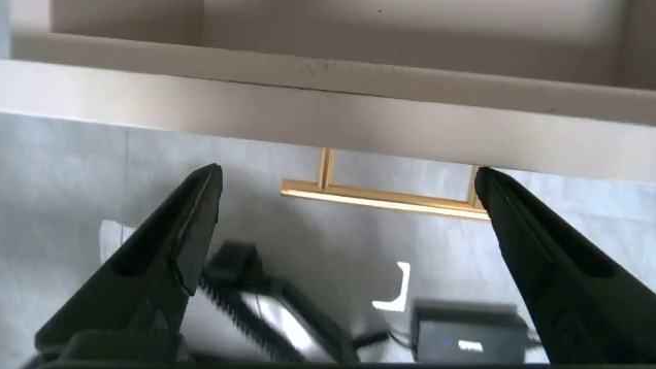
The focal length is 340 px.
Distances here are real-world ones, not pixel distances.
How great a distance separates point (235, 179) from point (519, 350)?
2.065 ft

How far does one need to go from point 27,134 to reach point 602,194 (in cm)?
114.5

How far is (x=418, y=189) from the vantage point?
2.035 feet

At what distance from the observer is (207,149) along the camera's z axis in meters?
0.661

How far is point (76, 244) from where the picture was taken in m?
0.710

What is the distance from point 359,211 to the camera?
0.641 meters

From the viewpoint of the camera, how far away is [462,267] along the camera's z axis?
63.5 centimetres

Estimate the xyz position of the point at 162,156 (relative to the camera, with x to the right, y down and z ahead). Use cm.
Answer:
(-33.3, -5.7, 67.2)

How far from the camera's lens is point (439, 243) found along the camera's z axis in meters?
0.630

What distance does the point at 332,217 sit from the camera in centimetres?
64.6

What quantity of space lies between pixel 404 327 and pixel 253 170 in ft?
1.413

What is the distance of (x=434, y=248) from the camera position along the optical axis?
633 millimetres

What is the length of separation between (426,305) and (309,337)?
32.6 cm

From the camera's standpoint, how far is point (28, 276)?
734mm

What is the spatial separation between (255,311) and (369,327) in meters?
0.339

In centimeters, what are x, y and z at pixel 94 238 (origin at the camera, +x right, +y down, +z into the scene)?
(-49.6, 11.5, 70.5)

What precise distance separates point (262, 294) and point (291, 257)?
0.252 metres

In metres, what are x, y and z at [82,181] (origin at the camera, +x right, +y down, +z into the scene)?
(-0.514, -0.005, 0.693)
